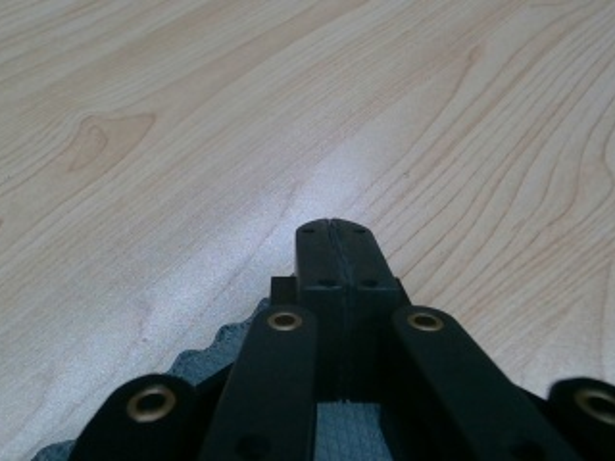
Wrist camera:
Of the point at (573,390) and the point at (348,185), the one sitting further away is the point at (348,185).
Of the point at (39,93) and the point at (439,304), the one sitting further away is the point at (39,93).
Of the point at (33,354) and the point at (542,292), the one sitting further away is the point at (542,292).
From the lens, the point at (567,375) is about 0.13 m away.
